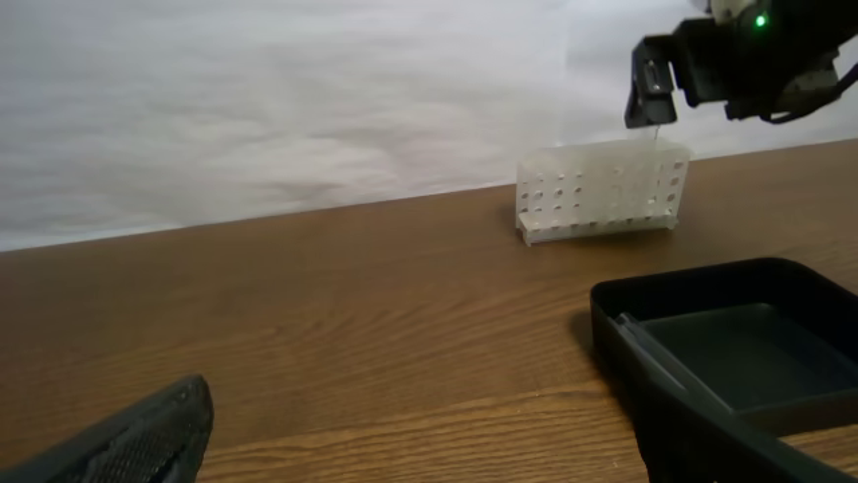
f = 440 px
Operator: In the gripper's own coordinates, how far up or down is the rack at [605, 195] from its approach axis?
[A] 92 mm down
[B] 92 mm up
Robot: [A]
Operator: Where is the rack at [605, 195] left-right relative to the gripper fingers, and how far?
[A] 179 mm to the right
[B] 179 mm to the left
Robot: [A]
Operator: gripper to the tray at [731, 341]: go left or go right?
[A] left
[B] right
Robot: [B]
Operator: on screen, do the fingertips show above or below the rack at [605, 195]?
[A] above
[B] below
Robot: [B]
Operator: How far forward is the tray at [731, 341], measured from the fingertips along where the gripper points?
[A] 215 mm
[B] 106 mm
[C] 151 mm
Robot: [A]
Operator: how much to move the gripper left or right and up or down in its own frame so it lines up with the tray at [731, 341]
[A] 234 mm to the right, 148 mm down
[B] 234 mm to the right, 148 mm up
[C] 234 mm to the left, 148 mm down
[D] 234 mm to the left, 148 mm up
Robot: [A]
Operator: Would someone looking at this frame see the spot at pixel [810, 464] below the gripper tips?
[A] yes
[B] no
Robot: [A]
